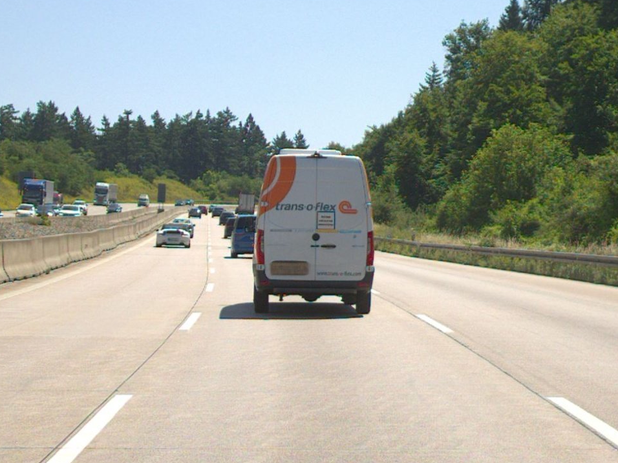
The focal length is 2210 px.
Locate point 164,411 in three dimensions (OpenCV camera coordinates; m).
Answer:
(-1.16, 1.43, 17.78)

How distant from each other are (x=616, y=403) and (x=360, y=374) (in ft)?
12.7

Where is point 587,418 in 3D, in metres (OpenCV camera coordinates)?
(2.20, 1.47, 17.45)

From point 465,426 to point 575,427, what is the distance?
838mm

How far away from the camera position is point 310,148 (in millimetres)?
38358

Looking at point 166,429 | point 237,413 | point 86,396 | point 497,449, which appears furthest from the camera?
point 86,396

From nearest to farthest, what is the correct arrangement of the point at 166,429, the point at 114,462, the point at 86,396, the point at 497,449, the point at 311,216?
the point at 114,462, the point at 497,449, the point at 166,429, the point at 86,396, the point at 311,216

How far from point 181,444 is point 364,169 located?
19639 mm

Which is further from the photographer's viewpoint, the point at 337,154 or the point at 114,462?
the point at 337,154

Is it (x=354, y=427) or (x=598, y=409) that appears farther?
(x=598, y=409)

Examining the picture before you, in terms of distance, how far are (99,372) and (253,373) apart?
155cm

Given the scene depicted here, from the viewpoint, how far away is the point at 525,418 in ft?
56.9

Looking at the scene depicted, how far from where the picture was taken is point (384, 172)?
114 ft

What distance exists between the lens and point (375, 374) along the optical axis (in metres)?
22.3

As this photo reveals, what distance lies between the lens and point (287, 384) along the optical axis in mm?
20537

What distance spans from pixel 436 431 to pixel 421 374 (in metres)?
5.84

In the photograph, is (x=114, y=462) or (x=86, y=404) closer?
(x=114, y=462)

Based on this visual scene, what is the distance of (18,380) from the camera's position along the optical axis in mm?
20975

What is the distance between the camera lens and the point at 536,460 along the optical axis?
14369 mm

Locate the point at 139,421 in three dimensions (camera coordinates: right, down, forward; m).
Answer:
(-1.29, 1.44, 16.88)

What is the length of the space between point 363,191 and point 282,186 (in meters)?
1.27

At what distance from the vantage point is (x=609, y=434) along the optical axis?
52.8ft

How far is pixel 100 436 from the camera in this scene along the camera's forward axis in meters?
15.9
